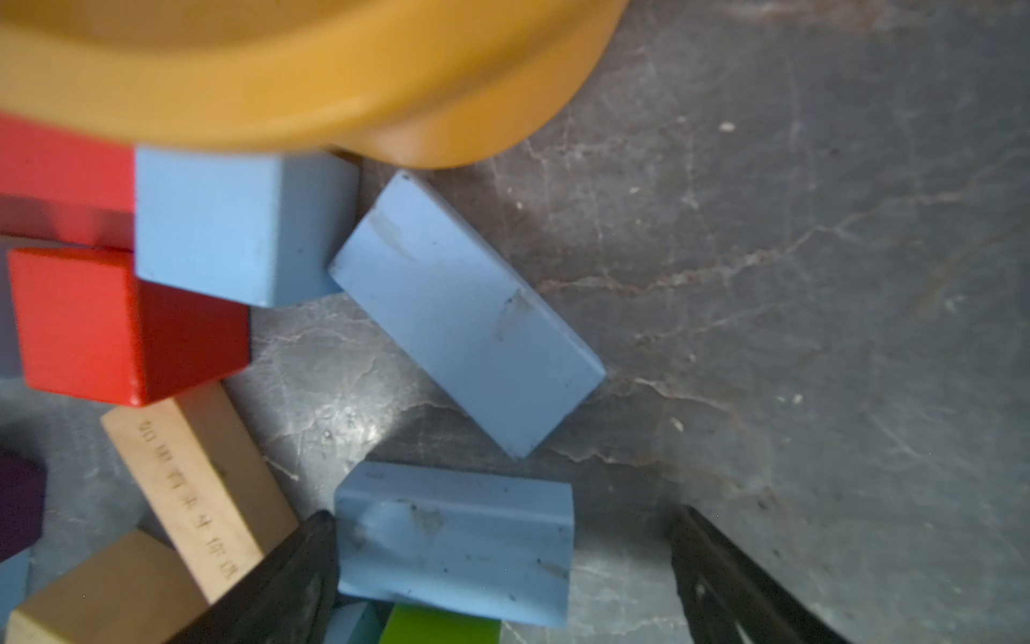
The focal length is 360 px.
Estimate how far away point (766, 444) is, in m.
0.090
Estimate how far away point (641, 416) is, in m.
0.093
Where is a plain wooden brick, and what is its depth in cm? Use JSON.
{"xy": [189, 501], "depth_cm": 9.7}
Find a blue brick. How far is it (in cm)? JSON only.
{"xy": [455, 552], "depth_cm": 8.8}
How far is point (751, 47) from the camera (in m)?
0.077
